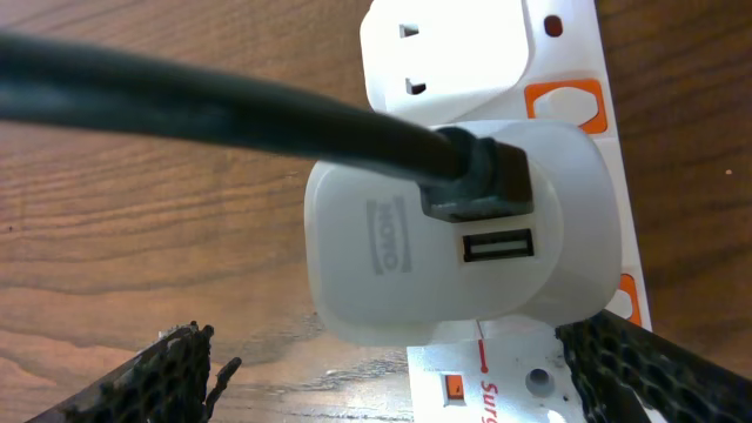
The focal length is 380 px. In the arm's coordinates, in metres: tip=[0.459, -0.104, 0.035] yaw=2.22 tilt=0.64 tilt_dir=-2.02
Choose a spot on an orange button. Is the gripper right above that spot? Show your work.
Orange button: pixel (544, 87)
Where the gripper would land: (371, 349)
Error right in the image: about 0.044 m
Error up in the image: about 0.070 m
Image right, in the arm's axes = (cos(yaw), sin(yaw)) = (cos(2.22), sin(2.22)) = (-0.605, 0.797)
Image up, in the arm's axes = (-sin(yaw), cos(yaw)) = (-0.797, -0.605)
Move = error right * image right + error up * image up = 0.044 * (-0.605, 0.797) + 0.070 * (-0.797, -0.605) = (-0.082, -0.007) m
Goal = tip + move = (0.459, -0.104) + (-0.082, -0.007) = (0.377, -0.111) m
Length of the move = sqrt((-0.082)^2 + (-0.007)^2) = 0.082 m
Lined up (within 0.02 m)? 0.082 >= 0.02, so no
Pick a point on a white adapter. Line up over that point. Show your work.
White adapter: pixel (416, 275)
Where the gripper would land: (371, 349)
Error right in the image: about 0.015 m
Error up in the image: about 0.019 m
Image right, in the arm's axes = (cos(yaw), sin(yaw)) = (cos(2.22), sin(2.22)) = (-0.605, 0.797)
Image up, in the arm's axes = (-sin(yaw), cos(yaw)) = (-0.797, -0.605)
Move = error right * image right + error up * image up = 0.015 * (-0.605, 0.797) + 0.019 * (-0.797, -0.605) = (-0.024, 0.000) m
Goal = tip + move = (0.459, -0.104) + (-0.024, 0.000) = (0.435, -0.104) m
Length of the move = sqrt((-0.024)^2 + 0.000^2) = 0.024 m
Lined up before the move (within 0.02 m)? 0.024 >= 0.02, so no
